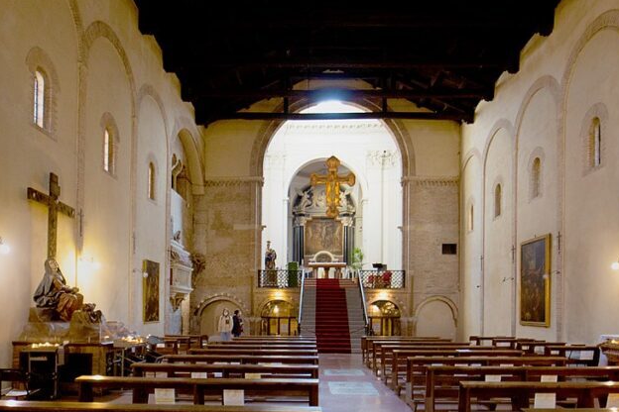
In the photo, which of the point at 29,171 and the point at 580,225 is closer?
the point at 29,171

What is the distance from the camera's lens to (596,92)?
45.6 feet

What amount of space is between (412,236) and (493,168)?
17.1ft

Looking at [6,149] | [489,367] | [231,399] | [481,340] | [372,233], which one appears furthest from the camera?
[372,233]

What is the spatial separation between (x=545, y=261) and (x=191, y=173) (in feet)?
45.5

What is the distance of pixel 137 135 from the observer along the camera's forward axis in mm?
16827

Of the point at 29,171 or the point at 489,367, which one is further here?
the point at 29,171

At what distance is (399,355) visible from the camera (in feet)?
34.5

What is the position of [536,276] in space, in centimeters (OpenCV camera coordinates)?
(570, 179, 1692)

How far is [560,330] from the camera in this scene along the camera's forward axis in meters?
15.1

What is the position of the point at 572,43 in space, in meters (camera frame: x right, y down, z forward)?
(5.90, -3.65, 15.17)

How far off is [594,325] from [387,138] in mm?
20588

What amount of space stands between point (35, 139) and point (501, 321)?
46.8 ft

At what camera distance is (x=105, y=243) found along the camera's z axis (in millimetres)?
14472

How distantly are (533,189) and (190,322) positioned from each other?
44.6 ft

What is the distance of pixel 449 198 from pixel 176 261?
11.0 metres

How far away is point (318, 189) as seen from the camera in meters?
37.6

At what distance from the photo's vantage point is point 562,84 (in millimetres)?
15711

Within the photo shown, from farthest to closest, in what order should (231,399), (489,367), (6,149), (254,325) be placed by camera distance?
(254,325), (6,149), (489,367), (231,399)

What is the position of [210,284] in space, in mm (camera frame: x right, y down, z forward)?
(-3752, 3008, 25698)

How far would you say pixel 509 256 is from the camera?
1933cm

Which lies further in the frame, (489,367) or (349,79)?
(349,79)

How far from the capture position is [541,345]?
1306cm
